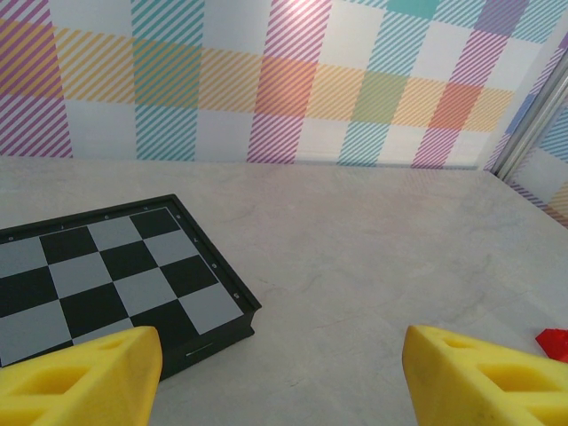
Tell me whether the chessboard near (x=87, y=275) is left or right of the end effector.
Answer: left
Checking: how far is the chessboard from my camera right now (centimeters)? Just the number.
Answer: 28.9
